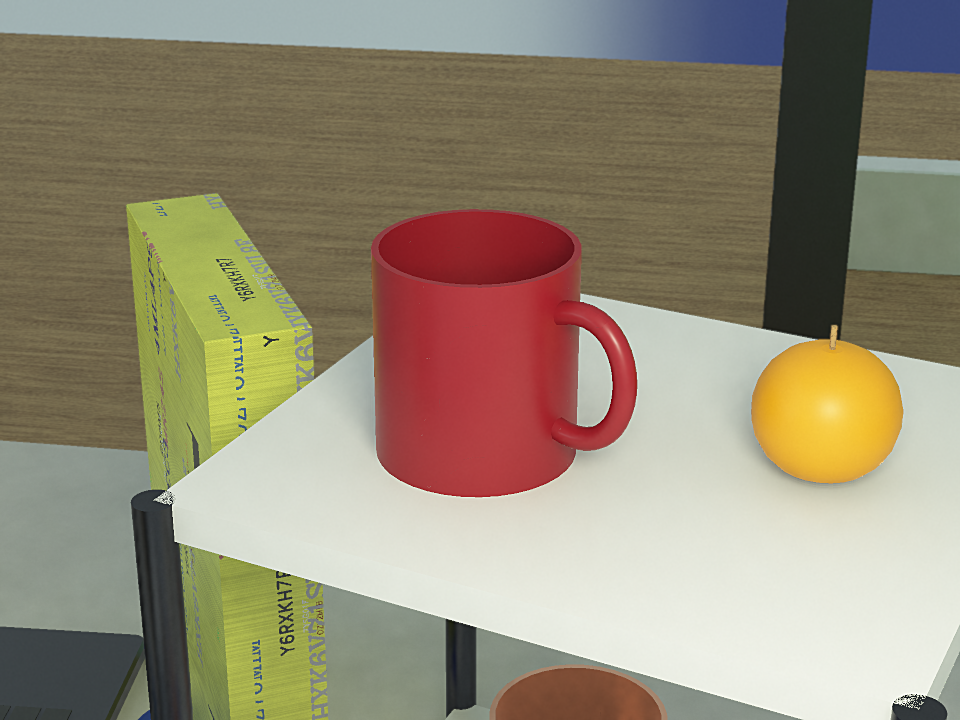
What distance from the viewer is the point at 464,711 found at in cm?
108.2

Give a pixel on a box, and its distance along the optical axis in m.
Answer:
(195, 405), 0.914 m

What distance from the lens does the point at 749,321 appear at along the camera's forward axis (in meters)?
3.58

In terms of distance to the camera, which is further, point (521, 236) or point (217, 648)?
point (217, 648)

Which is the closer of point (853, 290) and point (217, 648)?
point (217, 648)

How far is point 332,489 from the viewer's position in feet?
2.48

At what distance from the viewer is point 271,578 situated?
0.93 meters

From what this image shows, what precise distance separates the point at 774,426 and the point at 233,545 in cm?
22.6

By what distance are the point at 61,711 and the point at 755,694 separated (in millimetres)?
570

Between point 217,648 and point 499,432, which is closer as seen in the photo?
point 499,432

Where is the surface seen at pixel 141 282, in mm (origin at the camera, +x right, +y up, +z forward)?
(-191, 44, 1023)

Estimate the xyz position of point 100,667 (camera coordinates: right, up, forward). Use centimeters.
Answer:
(-23.7, -19.2, 113.1)

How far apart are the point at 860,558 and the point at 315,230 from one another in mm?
3373

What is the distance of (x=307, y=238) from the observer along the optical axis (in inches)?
156.57

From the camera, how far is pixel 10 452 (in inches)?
55.59

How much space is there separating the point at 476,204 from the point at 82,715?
10.321ft

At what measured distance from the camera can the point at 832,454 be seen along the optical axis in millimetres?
732

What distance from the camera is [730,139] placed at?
4.60 m
